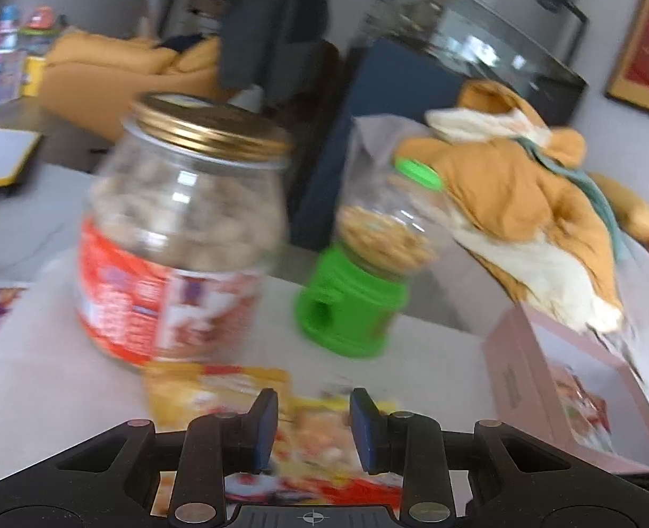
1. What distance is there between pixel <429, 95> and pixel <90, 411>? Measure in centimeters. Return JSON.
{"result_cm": 146.6}
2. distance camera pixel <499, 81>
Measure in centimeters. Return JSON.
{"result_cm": 138.4}
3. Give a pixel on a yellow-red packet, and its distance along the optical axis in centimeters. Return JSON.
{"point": [320, 443], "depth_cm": 18.5}
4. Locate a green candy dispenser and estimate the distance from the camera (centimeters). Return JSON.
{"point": [363, 280], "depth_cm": 28.2}
